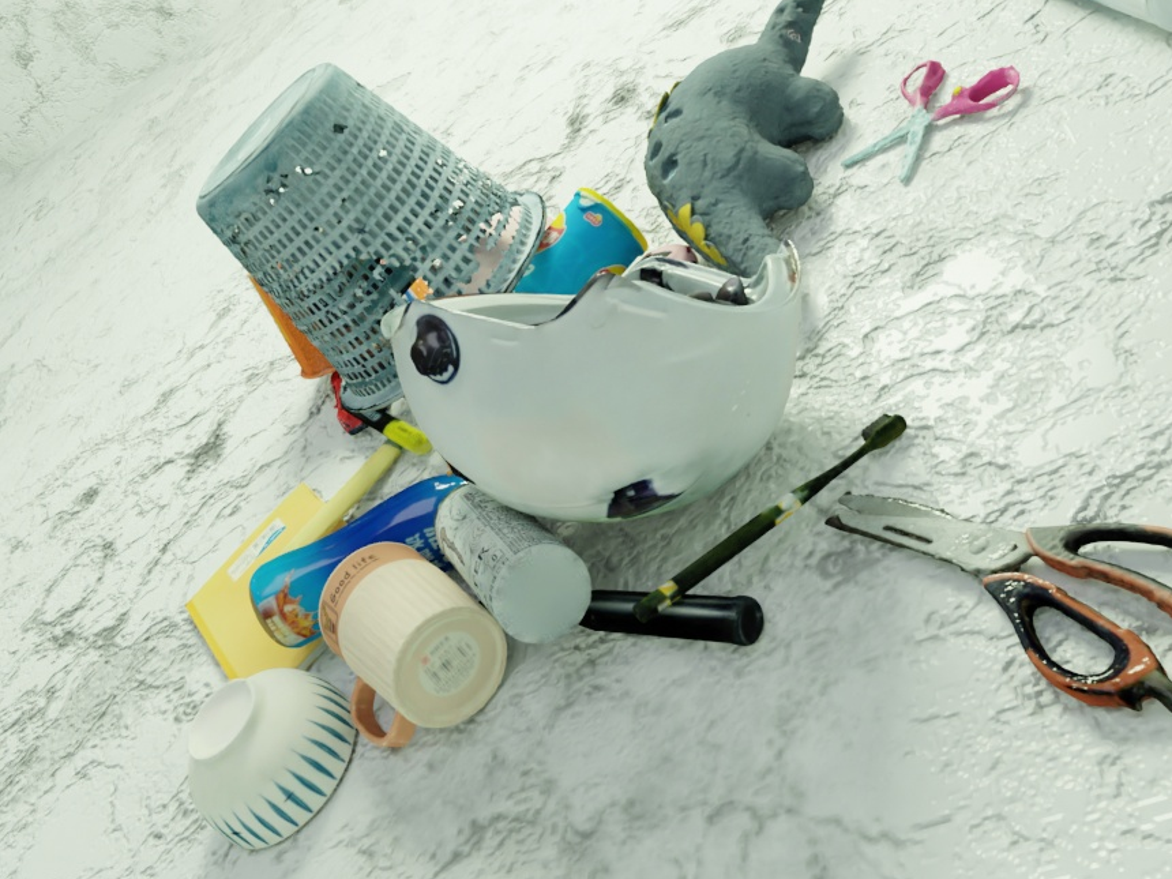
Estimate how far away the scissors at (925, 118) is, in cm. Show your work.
Edge pixels: (843, 165), (1018, 72)
True size across the line of sight ≈ 14.0 cm
Apparent size = √((1018 - 843)² + (165 - 72)²) = 198 px
Focal length ≈ 1250 px
Depth = focal length × true size / apparent size = 1250 × 14.0 / 198 = 88.4 cm
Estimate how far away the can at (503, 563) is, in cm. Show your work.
Edge pixels: (455, 489), (571, 629)
True size across the line of sight ≈ 11.0 cm
Apparent size = √((571 - 455)² + (629 - 489)²) = 182 px
Depth = focal length × true size / apparent size = 1250 × 11.0 / 182 = 75.5 cm
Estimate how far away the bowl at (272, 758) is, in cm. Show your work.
Edge pixels: (272, 668), (272, 846)
True size across the line of sight ≈ 11.5 cm
Apparent size = 846 - 668 = 178 px
Depth = focal length × true size / apparent size = 1250 × 11.5 / 178 = 80.8 cm
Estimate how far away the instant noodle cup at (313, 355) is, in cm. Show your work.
Edge pixels: (254, 289), (430, 290)
True size across the line of sight ≈ 16.2 cm
Apparent size = √((430 - 254)² + (290 - 289)²) = 176 px
Depth = focal length × true size / apparent size = 1250 × 16.2 / 176 = 115.1 cm
